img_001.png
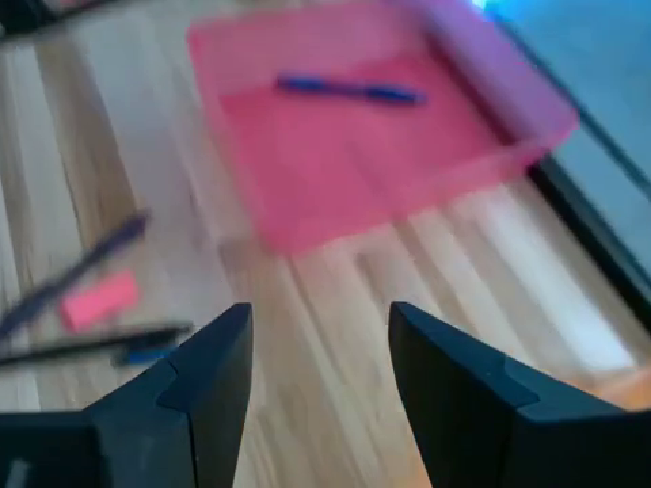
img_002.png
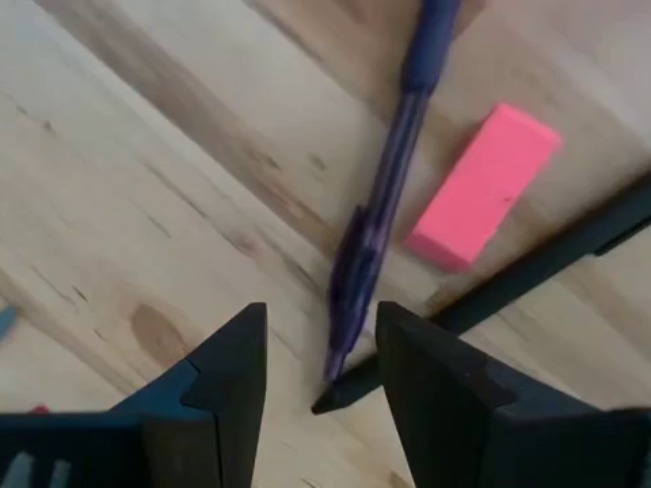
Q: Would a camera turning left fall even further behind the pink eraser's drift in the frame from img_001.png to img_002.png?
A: yes
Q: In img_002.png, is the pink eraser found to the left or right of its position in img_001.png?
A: right
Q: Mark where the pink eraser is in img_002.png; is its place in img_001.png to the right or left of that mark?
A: left
